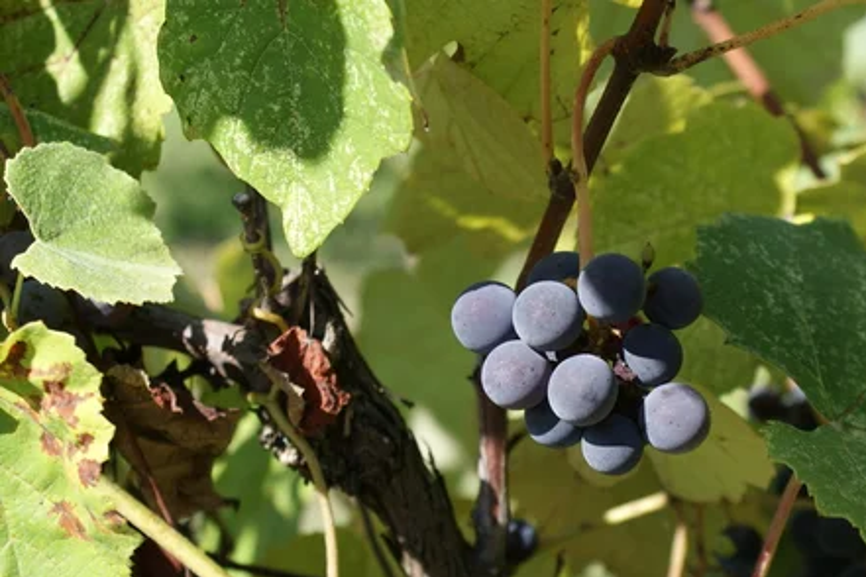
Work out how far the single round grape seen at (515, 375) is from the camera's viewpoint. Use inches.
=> 18.4
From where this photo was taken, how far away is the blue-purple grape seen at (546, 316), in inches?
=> 18.1
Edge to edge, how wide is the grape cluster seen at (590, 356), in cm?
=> 6.6
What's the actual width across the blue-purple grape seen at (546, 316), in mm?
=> 16
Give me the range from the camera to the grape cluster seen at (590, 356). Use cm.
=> 46.4
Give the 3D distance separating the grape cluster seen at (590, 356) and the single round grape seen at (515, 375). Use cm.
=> 1.8
